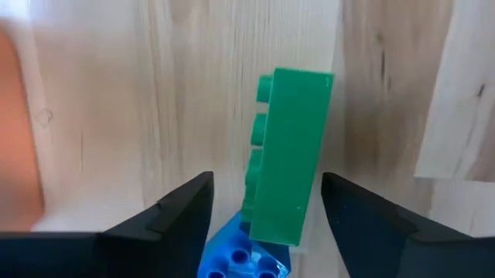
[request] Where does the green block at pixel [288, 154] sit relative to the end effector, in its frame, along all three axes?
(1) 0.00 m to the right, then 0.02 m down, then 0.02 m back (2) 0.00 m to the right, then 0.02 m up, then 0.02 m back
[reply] 2
